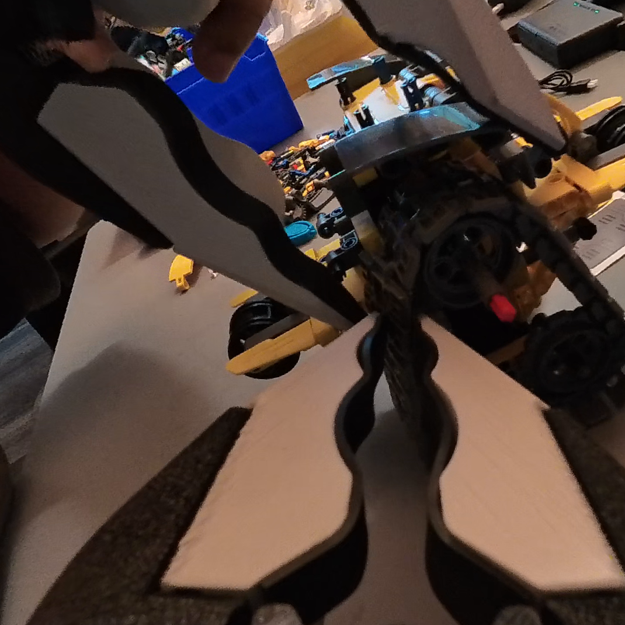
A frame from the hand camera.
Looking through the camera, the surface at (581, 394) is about 15 centimetres away.
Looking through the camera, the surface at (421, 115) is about 14 centimetres away.
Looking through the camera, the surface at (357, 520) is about 7 centimetres away.
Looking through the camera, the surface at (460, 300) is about 13 centimetres away.
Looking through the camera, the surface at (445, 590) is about 7 centimetres away.
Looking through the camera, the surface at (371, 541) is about 18 centimetres away.
